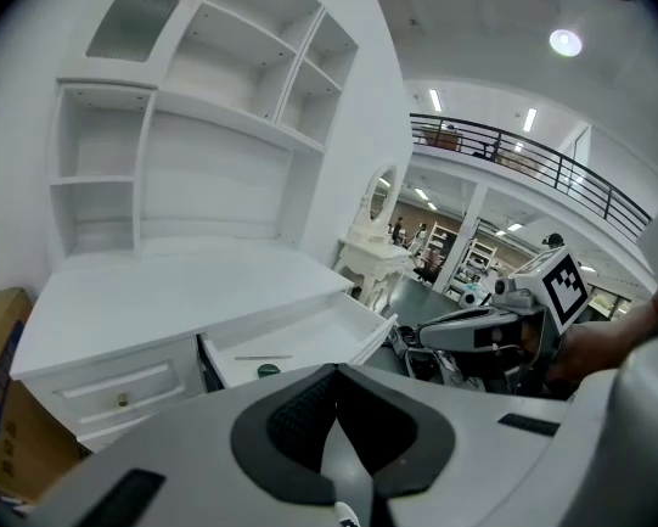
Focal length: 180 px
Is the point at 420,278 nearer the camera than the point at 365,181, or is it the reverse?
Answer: the point at 365,181
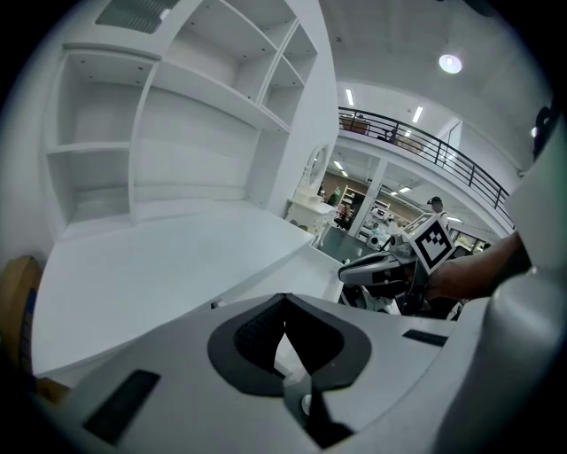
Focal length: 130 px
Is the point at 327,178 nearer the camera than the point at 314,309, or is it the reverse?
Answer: the point at 314,309
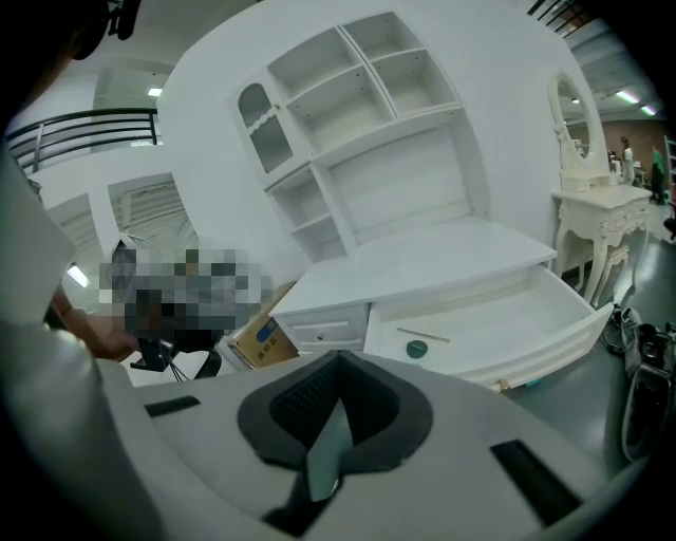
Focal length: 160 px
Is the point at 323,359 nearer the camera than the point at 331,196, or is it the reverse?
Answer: the point at 323,359
